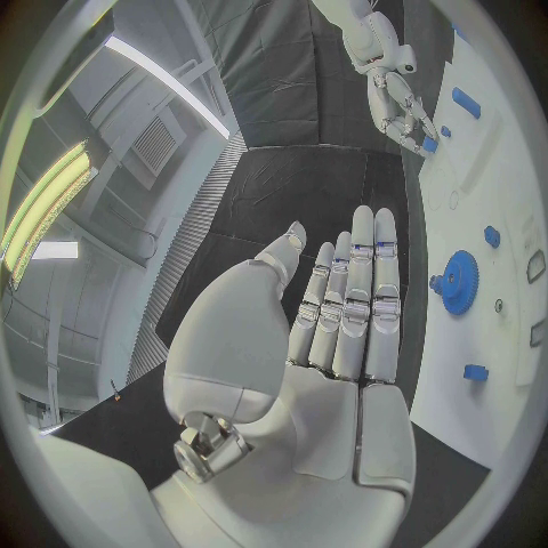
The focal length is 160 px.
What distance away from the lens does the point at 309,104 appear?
81.7 centimetres

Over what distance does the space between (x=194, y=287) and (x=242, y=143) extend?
4.380ft

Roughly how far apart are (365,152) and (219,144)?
1770 mm

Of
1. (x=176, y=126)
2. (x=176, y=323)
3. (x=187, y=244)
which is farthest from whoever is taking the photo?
(x=176, y=126)

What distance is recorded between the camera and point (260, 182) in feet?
3.467

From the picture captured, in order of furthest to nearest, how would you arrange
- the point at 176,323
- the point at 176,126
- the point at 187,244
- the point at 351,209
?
1. the point at 176,126
2. the point at 187,244
3. the point at 176,323
4. the point at 351,209

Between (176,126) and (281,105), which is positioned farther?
(176,126)

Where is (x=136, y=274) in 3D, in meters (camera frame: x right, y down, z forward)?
(-1.741, -0.001, 1.473)

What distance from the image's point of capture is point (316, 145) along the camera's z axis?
1.008 metres

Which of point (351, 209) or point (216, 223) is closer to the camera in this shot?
point (351, 209)

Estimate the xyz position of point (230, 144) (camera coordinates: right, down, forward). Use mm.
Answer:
(-558, -1259, 1578)

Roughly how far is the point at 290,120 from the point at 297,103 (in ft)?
0.416

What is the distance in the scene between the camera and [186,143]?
185.5cm

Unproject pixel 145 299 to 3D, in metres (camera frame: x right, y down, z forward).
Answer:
(-1.470, 0.226, 1.375)

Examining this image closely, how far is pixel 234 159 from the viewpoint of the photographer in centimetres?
141.3

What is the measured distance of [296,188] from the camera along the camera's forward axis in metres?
0.926

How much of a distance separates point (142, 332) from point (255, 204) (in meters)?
1.564

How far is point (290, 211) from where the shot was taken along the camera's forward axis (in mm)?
891

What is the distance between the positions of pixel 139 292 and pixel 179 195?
1.086 meters

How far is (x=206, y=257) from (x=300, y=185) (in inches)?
30.01

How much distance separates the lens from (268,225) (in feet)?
3.009

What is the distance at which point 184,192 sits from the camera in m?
1.646

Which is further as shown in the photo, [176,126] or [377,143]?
[176,126]
